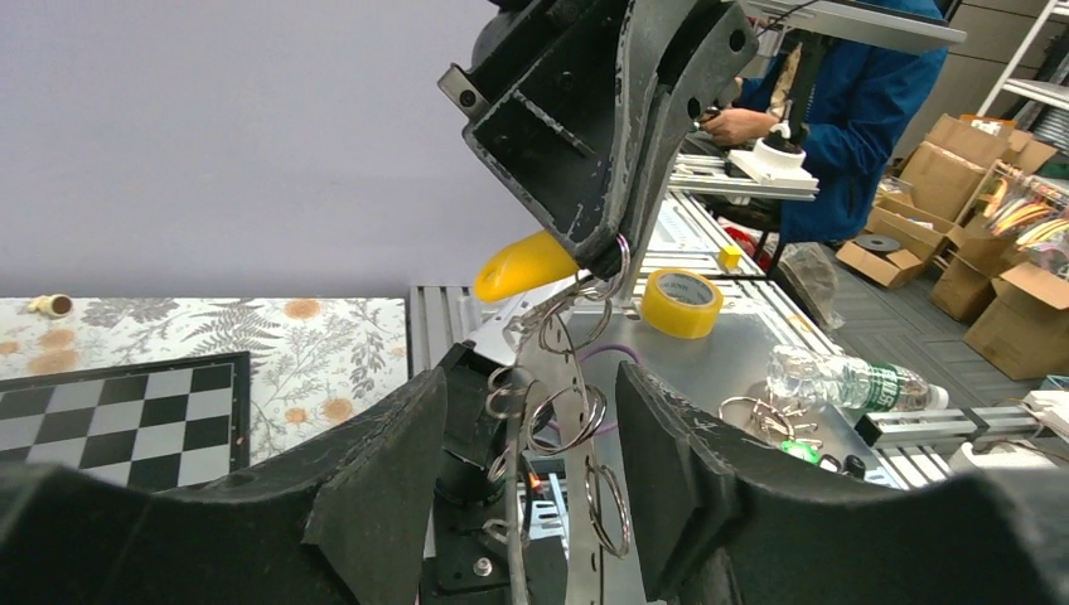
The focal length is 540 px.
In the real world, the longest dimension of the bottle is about 23 cm.
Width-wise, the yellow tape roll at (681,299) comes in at 10 cm.
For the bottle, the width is 6 cm.
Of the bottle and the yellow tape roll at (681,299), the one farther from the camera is the yellow tape roll.
